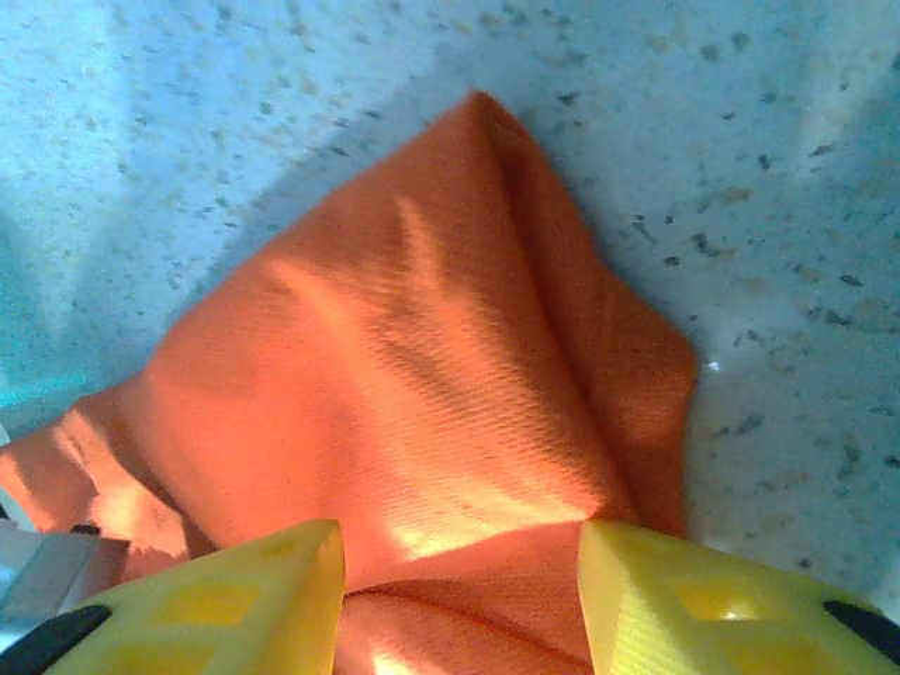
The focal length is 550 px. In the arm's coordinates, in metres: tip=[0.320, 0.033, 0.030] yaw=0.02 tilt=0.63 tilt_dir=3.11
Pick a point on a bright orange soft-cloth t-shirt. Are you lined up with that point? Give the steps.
Bright orange soft-cloth t-shirt: at (426, 371)
Where the gripper would land, going straight down: (490, 515)
Error right in the image ≈ -0.013 m
Error up in the image ≈ 0.025 m
Image right, in the arm's axes = (cos(yaw), sin(yaw)) = (cos(0.02), sin(0.02)) = (1.000, 0.020)
Image up, in the arm's axes = (-sin(yaw), cos(yaw)) = (-0.020, 1.000)
Move = error right · image right + error up · image up = -0.013 · (1.000, 0.020) + 0.025 · (-0.020, 1.000) = (-0.013, 0.025) m
Goal = tip + move = (0.320, 0.033) + (-0.013, 0.025) = (0.307, 0.058) m
Distance to move = √((-0.013)² + 0.025²) = 0.028 m
Lined up (within 0.02 m)? 0.028 ≥ 0.02, so no
